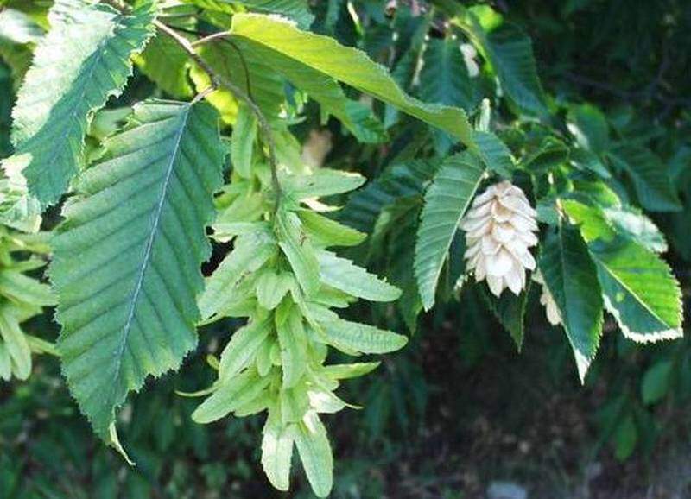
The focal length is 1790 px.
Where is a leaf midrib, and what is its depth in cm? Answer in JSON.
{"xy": [150, 247], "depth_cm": 43.5}
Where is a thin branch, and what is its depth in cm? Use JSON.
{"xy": [237, 91], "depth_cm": 47.2}
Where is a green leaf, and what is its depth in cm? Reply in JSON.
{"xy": [136, 254], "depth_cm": 43.4}
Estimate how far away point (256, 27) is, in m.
0.451
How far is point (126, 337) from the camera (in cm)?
42.7
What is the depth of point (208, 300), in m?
0.449
